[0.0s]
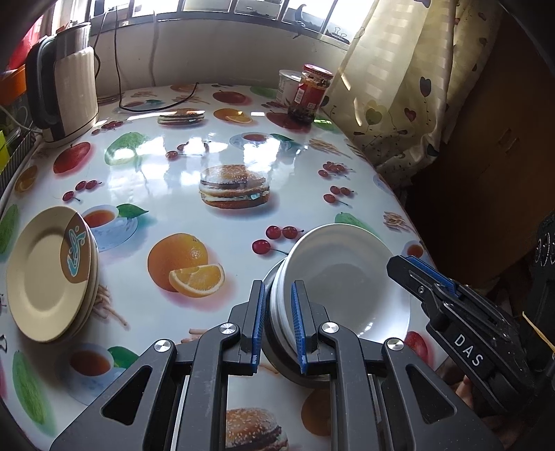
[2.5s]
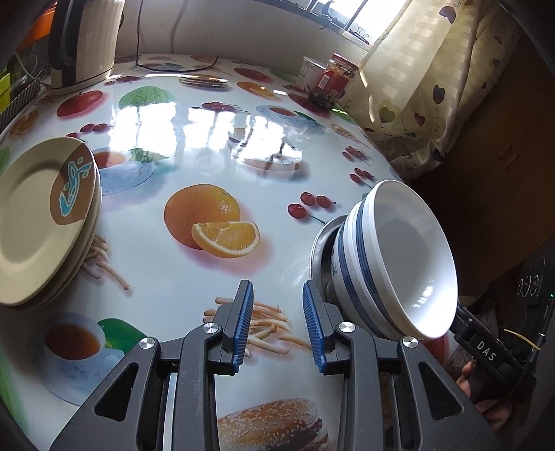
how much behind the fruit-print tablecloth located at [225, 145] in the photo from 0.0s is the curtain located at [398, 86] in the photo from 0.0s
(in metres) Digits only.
0.090
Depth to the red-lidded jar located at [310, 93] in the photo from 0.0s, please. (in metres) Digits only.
0.374
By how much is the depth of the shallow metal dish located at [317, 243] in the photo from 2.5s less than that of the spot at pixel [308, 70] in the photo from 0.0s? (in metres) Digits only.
0.185
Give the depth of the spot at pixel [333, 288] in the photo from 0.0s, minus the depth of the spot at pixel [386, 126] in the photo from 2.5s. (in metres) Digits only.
-0.362
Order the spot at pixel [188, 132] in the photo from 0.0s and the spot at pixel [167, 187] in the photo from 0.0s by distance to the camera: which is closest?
spot at pixel [167, 187] in the photo from 0.0s
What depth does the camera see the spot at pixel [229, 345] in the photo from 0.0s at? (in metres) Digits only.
0.073
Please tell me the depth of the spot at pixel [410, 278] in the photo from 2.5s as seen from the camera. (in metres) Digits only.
0.146
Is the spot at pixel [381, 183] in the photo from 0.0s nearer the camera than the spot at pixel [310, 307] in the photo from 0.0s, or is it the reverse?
spot at pixel [310, 307] in the photo from 0.0s
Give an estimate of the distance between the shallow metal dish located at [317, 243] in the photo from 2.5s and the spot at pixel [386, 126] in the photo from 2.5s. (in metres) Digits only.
0.574
